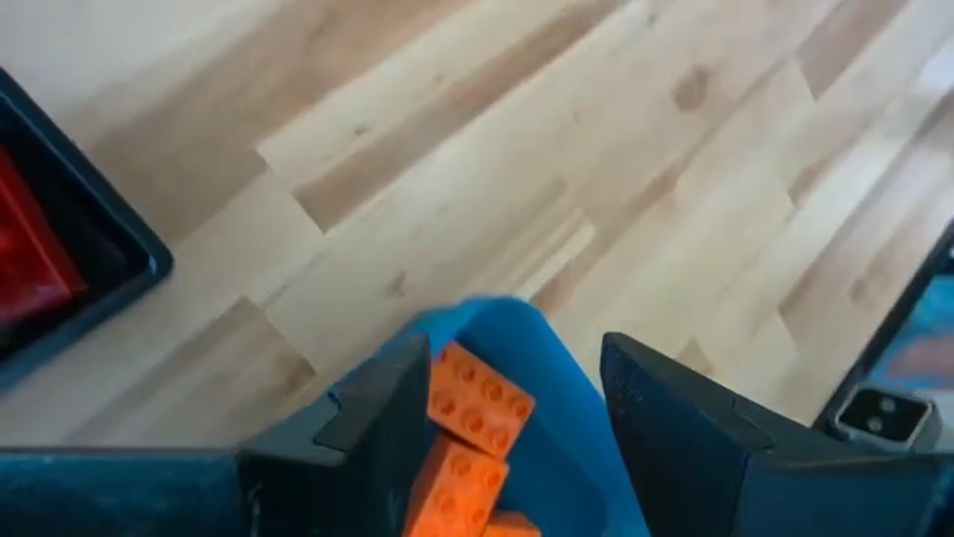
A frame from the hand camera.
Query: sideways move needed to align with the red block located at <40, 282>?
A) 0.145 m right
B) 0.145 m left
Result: B
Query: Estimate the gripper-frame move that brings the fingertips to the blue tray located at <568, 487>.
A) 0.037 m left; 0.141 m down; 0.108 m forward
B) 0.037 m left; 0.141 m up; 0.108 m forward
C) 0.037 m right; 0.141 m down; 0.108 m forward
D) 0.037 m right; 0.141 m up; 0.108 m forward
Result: C
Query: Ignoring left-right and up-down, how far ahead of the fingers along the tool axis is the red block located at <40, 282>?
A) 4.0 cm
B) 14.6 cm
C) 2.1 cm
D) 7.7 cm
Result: A
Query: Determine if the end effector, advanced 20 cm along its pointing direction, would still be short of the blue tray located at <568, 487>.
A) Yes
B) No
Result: B
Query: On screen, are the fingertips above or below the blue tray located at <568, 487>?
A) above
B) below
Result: A
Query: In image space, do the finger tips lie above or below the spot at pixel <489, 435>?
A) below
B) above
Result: B
